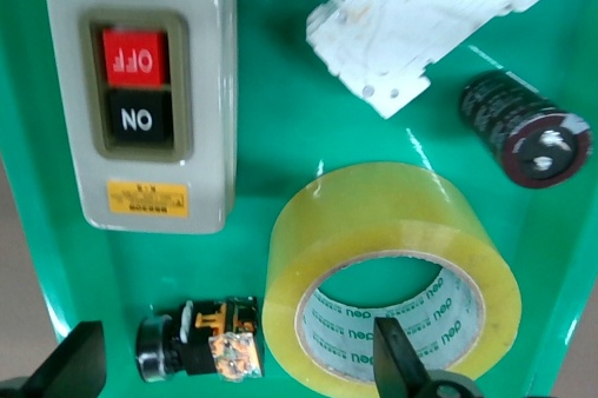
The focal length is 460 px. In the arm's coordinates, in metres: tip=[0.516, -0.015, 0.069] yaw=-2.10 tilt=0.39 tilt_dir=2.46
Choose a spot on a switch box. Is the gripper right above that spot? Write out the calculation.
Switch box: at (144, 98)
Going straight down, the gripper lands at: (258, 208)
Offset right in the image ≈ -0.032 m
Offset up in the image ≈ 0.079 m
Image right, in the arm's axes = (cos(yaw), sin(yaw)) = (cos(-2.10), sin(-2.10)) = (-0.505, -0.863)
Image up, in the arm's axes = (-sin(yaw), cos(yaw)) = (0.863, -0.505)
Move = offset right · image right + offset up · image up = -0.032 · (-0.505, -0.863) + 0.079 · (0.863, -0.505) = (0.084, -0.012) m
Target = tip + move = (0.516, -0.015) + (0.084, -0.012) = (0.600, -0.027) m
Length of the move = √(0.084² + (-0.012)²) = 0.085 m
Lined up (within 0.02 m)? 0.085 ≥ 0.02, so no
